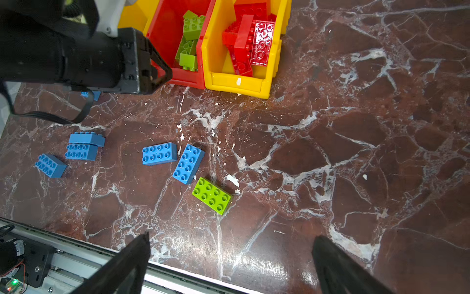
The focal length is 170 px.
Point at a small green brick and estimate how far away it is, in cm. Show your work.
Position in the image: (206, 191)
Edges: (195, 185), (227, 205)
Apparent size = √((227 - 195)² + (205 - 185)²) = 38 px
Actual size ≈ 6.3 cm
Distance from the camera = focal length × actual size / apparent size = 170 × 6.3 / 38 = 28.2 cm
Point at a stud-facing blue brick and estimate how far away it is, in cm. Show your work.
Position in the image: (48, 163)
Edges: (38, 156), (62, 174)
Apparent size = √((62 - 38)² + (174 - 156)²) = 30 px
Actual size ≈ 6.8 cm
Distance from the camera = focal length × actual size / apparent size = 170 × 6.8 / 30 = 38.5 cm
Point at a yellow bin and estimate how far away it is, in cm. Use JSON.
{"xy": [221, 79], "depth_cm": 29.4}
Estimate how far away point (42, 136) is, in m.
0.44
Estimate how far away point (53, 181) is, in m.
0.40
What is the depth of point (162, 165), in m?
0.34
